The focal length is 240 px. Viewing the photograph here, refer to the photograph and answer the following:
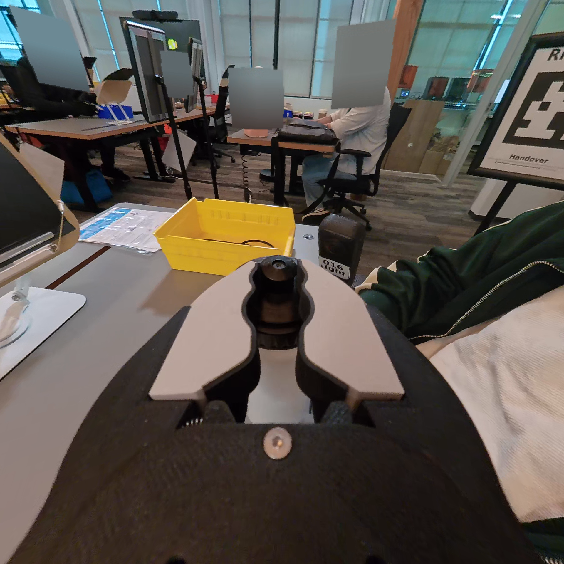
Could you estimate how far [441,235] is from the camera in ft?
7.55

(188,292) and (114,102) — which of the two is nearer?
(188,292)

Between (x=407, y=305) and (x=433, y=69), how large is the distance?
6.73 meters

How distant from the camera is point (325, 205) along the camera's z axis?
236.6cm

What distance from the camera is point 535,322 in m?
0.24

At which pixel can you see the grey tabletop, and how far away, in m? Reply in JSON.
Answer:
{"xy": [116, 289], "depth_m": 0.516}

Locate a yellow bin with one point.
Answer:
[225,236]

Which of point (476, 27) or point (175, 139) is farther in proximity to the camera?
point (476, 27)

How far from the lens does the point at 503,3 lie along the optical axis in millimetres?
4018

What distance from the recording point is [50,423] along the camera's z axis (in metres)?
0.32

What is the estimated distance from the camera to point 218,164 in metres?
3.82

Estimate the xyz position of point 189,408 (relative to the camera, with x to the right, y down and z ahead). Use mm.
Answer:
(-24, 32, 61)

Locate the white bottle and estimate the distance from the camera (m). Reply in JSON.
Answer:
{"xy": [278, 387], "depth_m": 0.366}

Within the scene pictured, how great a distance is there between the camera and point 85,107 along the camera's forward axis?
89.89 inches

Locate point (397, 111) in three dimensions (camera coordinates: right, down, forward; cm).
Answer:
(89.1, -131.2, 182.0)

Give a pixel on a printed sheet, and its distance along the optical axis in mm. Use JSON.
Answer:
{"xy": [122, 225], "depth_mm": 732}

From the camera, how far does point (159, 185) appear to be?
302.9cm

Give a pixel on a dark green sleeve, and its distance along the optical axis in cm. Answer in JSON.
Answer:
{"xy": [458, 274], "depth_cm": 36.2}

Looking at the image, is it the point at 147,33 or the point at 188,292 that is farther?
the point at 147,33

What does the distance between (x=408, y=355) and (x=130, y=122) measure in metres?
3.14

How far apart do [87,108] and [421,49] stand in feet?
19.61

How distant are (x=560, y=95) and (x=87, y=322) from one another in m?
1.17
